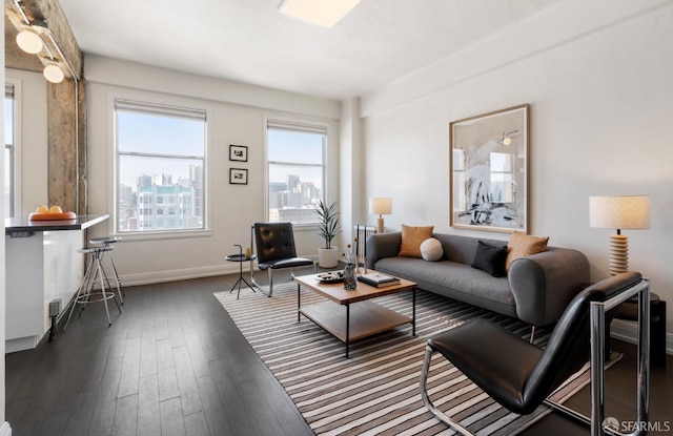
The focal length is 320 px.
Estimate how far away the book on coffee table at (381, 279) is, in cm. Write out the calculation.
Endpoints: (359, 275), (395, 284)
True size ~ 32.5 cm
Size in the image = sqrt((395 - 359)**2 + (284 - 275)**2) = 37 px
Depth = focal length * true size / size in the image = 320 * 32.5 / 37 = 281.1 cm
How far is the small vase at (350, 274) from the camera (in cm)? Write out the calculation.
Endpoints: (349, 262), (350, 290)
True size ~ 24.1 cm
Size in the image = sqrt((350 - 349)**2 + (290 - 262)**2) = 28 px
Depth = focal length * true size / size in the image = 320 * 24.1 / 28 = 275.4 cm
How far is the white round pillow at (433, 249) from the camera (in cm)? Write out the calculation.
Endpoints: (431, 237), (431, 261)
True size ~ 29.0 cm
Size in the image = 261 - 237 = 24 px
Depth = focal length * true size / size in the image = 320 * 29.0 / 24 = 386.7 cm
